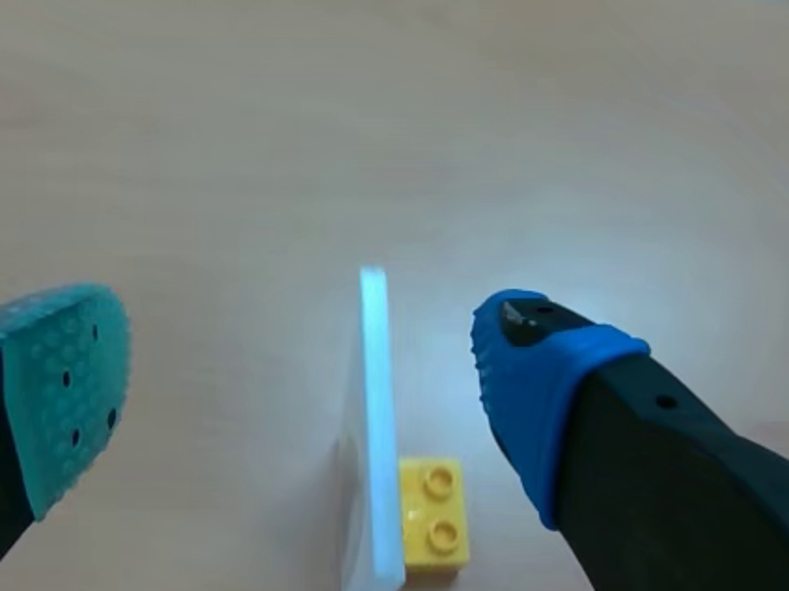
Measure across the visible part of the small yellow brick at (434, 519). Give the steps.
True span ≈ 3.4 cm
Endpoints: (431, 459), (437, 571)
Span in pixels = √((437 − 431)² + (571 − 459)²) = 112 px
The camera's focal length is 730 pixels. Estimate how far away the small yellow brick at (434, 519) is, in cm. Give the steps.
Depth = focal length × true span / span in pixels = 730 × 3.4 / 112 = 22.2 cm
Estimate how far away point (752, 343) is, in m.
0.27
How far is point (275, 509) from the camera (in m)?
0.24
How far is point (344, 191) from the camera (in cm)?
29.8
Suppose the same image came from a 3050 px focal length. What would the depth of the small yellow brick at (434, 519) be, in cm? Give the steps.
Depth = focal length × true span / span in pixels = 3050 × 3.4 / 112 = 92.6 cm
